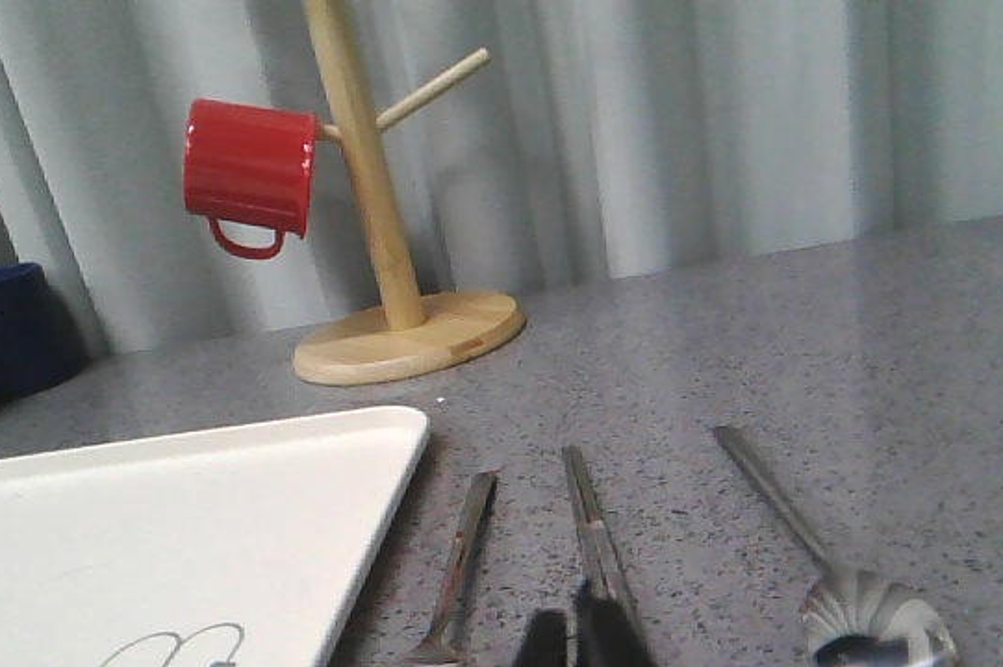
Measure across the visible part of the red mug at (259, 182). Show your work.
True size ≈ 6.7 cm
Edges: (184, 173), (310, 188)
Size in the image = √((310 - 184)² + (188 - 173)²) = 127 px
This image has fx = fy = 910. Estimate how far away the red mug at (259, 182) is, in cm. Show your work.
Distance from the camera = focal length × true size / size in the image = 910 × 6.7 / 127 = 48.0 cm
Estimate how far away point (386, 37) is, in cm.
61.6
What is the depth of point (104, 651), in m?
0.313
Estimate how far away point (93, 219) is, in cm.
66.5
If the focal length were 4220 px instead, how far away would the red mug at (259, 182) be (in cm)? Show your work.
Distance from the camera = focal length × true size / size in the image = 4220 × 6.7 / 127 = 222.6 cm
